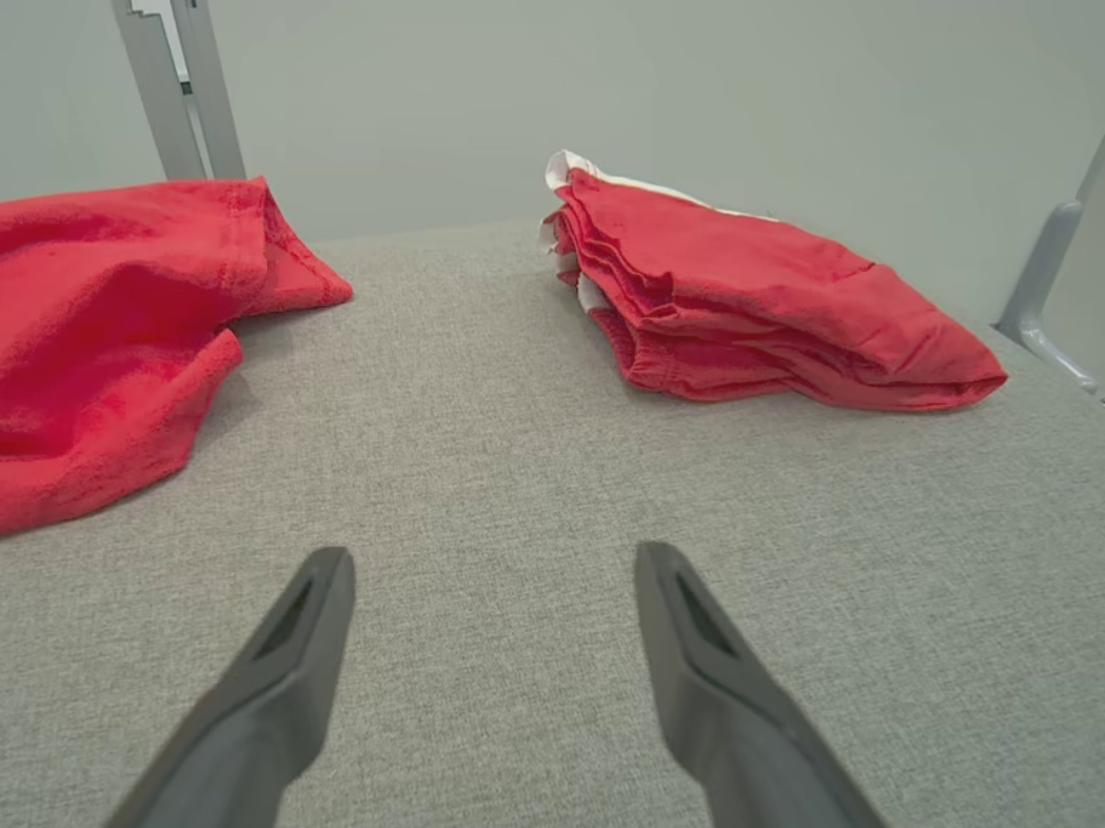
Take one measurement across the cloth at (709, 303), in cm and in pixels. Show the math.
True span ≈ 20.4 cm
Opposite edges: (558, 254), (987, 394)
Apparent span = sqrt((987 - 558)^2 + (394 - 254)^2) = 451 px
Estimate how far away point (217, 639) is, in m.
0.22
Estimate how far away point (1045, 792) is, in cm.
18.9
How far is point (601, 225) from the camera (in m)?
0.32
